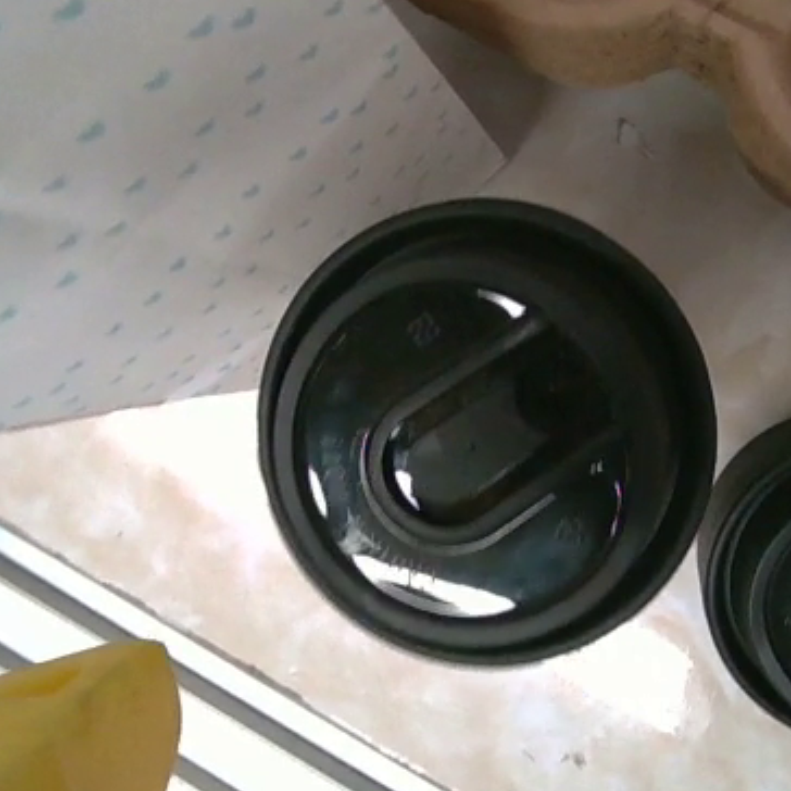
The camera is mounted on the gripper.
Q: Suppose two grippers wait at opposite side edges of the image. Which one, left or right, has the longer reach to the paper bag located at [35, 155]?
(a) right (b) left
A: (a)
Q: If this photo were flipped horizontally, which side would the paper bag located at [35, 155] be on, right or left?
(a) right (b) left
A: (a)
